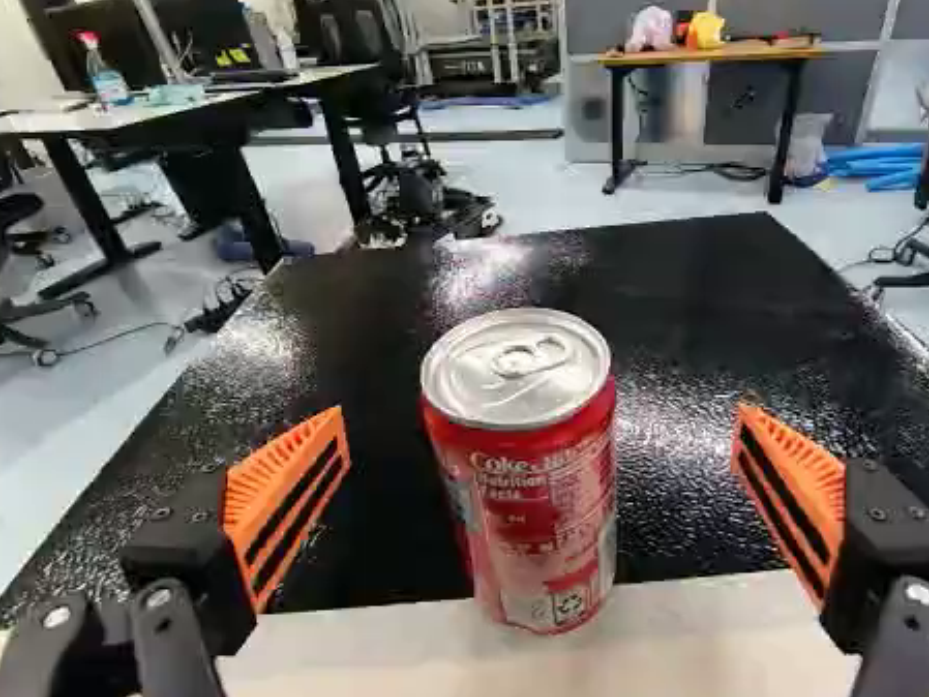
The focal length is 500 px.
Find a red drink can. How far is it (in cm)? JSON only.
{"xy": [545, 499], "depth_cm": 13.5}
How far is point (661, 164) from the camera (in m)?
3.121
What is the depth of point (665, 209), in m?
2.589
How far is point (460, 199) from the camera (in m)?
2.515
